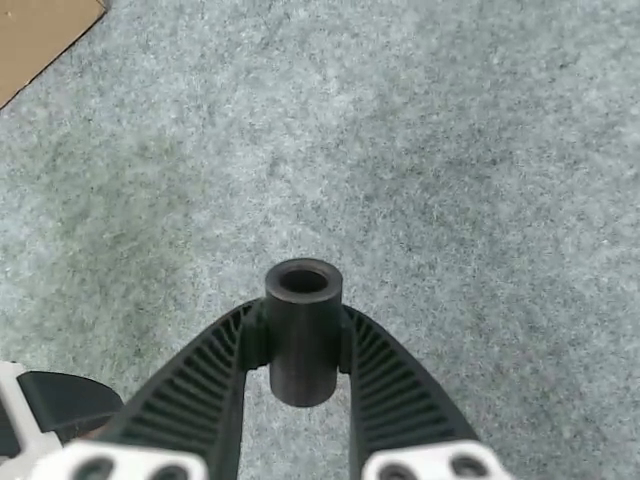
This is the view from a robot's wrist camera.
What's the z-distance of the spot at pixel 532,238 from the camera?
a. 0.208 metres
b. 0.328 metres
a.
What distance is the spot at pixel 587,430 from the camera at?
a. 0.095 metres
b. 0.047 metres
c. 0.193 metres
c.
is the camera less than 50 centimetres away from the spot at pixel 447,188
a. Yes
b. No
a.
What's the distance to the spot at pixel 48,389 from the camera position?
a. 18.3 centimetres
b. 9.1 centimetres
a.
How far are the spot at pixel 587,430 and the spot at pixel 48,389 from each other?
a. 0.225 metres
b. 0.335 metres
a.
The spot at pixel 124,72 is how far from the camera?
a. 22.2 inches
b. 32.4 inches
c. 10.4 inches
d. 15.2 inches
c.
